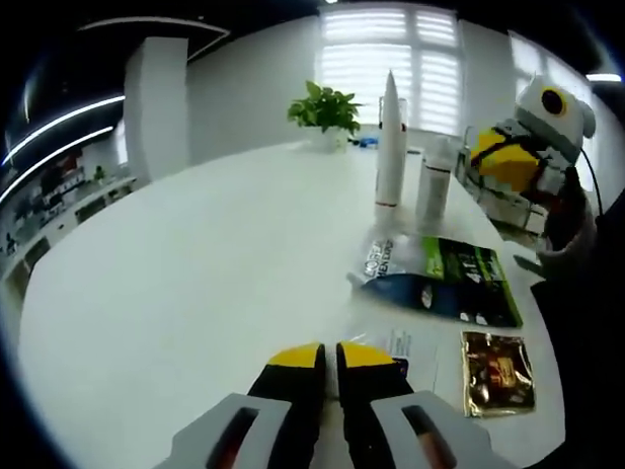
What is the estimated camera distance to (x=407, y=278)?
0.163m

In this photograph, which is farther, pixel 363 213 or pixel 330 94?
pixel 330 94

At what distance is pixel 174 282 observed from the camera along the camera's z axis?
17.9cm

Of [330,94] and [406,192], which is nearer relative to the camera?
[406,192]

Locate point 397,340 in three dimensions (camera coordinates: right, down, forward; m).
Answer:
(0.054, 0.068, 0.118)

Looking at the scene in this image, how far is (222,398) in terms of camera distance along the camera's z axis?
87 millimetres

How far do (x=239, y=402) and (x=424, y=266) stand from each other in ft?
0.582

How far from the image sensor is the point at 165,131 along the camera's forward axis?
1.930 meters

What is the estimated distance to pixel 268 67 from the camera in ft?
6.981

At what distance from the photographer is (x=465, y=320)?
0.118 meters

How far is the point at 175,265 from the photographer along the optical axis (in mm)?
202

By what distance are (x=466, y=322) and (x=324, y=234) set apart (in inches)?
6.87

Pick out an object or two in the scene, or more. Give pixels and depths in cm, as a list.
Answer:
- white round table (196, 283): 17.8 cm

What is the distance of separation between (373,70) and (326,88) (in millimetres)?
1492

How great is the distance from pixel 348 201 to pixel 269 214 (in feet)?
0.419

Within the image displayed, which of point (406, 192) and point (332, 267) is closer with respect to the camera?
point (332, 267)

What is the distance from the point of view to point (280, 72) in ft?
6.972

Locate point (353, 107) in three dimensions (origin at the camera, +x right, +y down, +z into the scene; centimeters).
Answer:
(19.4, -64.6, 94.1)
